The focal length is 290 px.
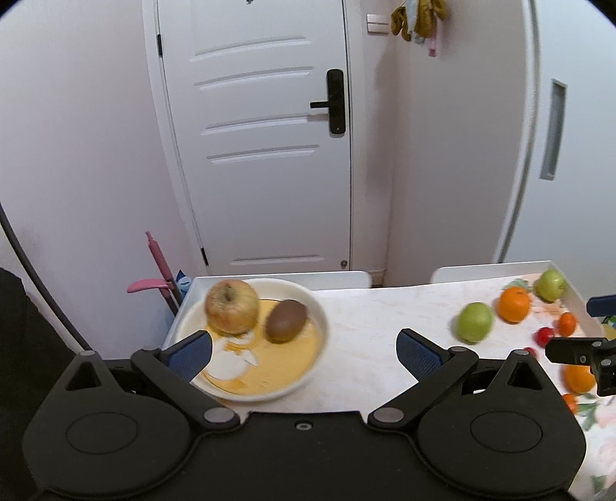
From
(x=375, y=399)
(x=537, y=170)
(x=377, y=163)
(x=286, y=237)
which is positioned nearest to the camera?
(x=375, y=399)

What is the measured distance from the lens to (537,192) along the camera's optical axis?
0.404 m

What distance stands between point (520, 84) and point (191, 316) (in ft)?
2.101

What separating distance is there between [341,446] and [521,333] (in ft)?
1.414

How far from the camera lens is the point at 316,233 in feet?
4.542

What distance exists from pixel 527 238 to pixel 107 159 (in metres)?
1.182

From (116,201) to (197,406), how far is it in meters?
0.995

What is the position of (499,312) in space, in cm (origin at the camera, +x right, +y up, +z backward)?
(30.0, -7.0, -36.8)

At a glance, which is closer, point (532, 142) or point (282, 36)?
point (532, 142)

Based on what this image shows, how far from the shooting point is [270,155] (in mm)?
1155

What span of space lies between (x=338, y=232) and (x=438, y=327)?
1043mm

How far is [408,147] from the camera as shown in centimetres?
95.6

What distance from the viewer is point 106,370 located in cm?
7.2

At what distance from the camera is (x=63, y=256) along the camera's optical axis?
563 millimetres

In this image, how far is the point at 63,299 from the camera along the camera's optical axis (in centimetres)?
55.4

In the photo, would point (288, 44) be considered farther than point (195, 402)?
Yes

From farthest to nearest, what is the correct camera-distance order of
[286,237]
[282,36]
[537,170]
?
[286,237] → [282,36] → [537,170]

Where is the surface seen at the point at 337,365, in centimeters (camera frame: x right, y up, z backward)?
(3.9, -12.0, -33.8)

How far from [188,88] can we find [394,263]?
4.018 ft

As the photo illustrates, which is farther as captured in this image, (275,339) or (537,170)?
(537,170)

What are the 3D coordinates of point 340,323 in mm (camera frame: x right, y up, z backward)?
(48, -78, -391)

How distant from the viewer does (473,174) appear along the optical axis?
540 mm

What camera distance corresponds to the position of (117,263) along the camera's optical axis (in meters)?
0.821
